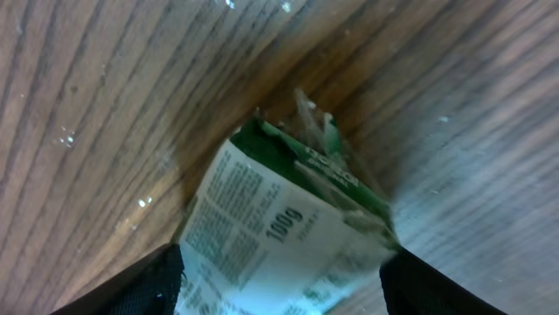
Depth to the spot at x=261, y=101, please. Answer in a sentence. It's 9.4 cm away.
Checking: how far is the spot at x=309, y=85 from my camera right now? Tell me briefly. Maybe 9.0 cm.
I'd like to know the distance between the spot at x=414, y=111 and the spot at x=310, y=87. Tell me briefly. Best guess: 3.4 cm.
How far is the spot at x=309, y=85 from the spot at x=504, y=143? Tell me briefly. 6.5 cm or so.
What's the z-distance of the spot at x=414, y=111 from the camera? Tell me briefly. About 8.9 cm.
distance from the spot at x=261, y=101 to the spot at x=447, y=175? Answer in a sentence. My estimate is 6.8 cm.
In this photo, does the spot at x=447, y=175 lie less than 20 cm from the point the shot was taken from? yes
